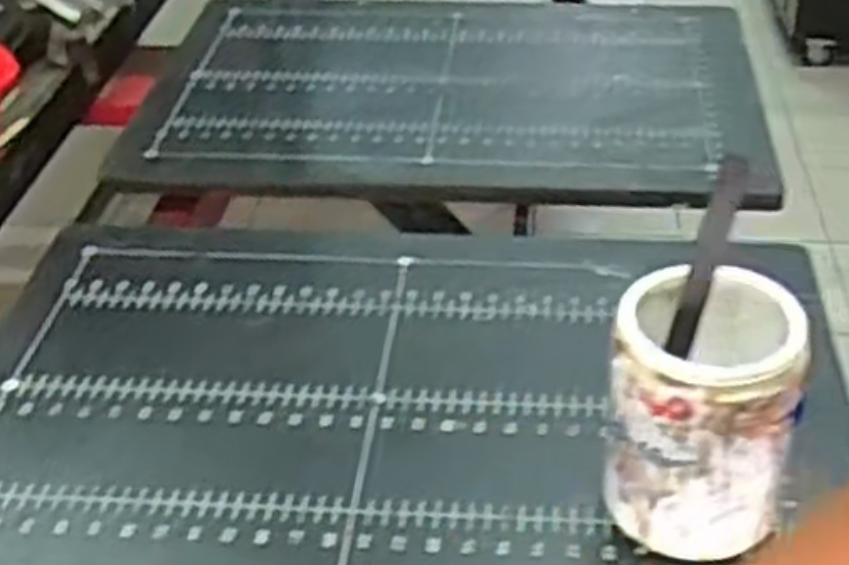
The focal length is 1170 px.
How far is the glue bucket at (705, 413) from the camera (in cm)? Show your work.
Edges: (718, 266), (696, 564)
True size ≈ 16.6 cm
Apparent size = √((718 - 696)² + (564 - 266)²) = 299 px
Depth = focal length × true size / apparent size = 1170 × 16.6 / 299 = 65.0 cm
